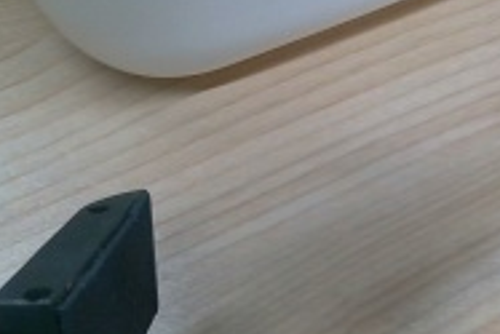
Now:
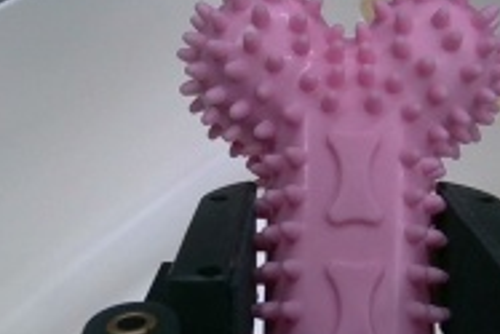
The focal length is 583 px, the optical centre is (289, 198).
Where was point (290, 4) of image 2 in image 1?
moved
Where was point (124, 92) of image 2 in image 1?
out of view
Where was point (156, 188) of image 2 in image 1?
out of view
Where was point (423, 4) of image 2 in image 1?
moved
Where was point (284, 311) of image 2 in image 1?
moved
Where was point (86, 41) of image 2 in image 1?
out of view
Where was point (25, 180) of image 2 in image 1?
out of view
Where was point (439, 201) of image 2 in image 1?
on the gripper
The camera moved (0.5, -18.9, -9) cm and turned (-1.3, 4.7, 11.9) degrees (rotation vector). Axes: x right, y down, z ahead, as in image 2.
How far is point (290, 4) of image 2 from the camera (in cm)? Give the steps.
Match in image 1: it moved, so can't triangulate
Depth by eye: about 8.8 cm
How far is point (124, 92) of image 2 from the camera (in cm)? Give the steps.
Match in image 1: out of view, so can't triangulate
Depth by eye: about 26.5 cm
